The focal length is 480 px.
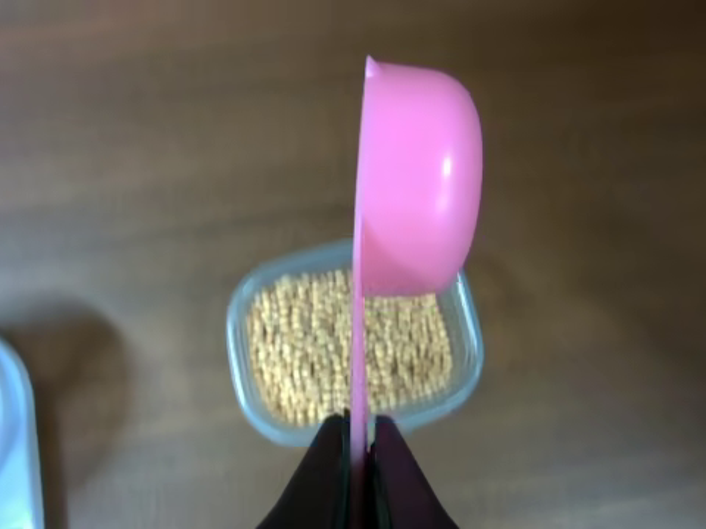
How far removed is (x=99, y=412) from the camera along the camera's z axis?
0.361 m

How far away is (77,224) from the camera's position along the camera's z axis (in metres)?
0.393

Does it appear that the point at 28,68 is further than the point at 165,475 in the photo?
Yes

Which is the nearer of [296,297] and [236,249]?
[296,297]

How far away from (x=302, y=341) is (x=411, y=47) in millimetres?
291

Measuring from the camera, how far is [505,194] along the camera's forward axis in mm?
404

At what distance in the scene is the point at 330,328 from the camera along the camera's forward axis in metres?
0.321

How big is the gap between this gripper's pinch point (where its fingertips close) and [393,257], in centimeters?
4.1

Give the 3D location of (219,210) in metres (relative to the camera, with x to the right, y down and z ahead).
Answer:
(-0.110, -0.045, 0.397)

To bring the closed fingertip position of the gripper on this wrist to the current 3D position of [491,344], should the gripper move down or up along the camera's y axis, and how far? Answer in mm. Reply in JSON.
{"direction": "down", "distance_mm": 29}

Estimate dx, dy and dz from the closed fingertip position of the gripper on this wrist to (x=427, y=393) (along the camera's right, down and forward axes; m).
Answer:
(0.048, 0.051, 0.222)

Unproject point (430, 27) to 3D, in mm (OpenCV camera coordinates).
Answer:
(72, -221, 440)

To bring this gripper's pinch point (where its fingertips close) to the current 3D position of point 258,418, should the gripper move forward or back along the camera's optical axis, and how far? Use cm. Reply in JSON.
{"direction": "forward", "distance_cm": 19.9}

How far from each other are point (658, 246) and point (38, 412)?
20.16 inches

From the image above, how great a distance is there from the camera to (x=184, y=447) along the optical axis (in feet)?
1.169

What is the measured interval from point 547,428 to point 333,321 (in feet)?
0.621

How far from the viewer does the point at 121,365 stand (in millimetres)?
369

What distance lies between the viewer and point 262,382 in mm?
306

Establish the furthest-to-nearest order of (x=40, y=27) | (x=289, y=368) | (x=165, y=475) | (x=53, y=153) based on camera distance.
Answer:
(x=40, y=27), (x=53, y=153), (x=165, y=475), (x=289, y=368)

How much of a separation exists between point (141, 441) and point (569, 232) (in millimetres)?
378

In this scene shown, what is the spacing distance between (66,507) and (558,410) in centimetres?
37.3

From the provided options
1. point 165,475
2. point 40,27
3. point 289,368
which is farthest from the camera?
point 40,27

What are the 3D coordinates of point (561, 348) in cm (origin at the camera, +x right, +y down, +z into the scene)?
(16.6, 6.7, 37.6)

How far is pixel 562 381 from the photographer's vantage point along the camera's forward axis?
1.215 ft

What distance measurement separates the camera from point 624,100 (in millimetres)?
426

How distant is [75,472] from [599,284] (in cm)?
43.1

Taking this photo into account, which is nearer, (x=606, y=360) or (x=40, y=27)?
(x=606, y=360)
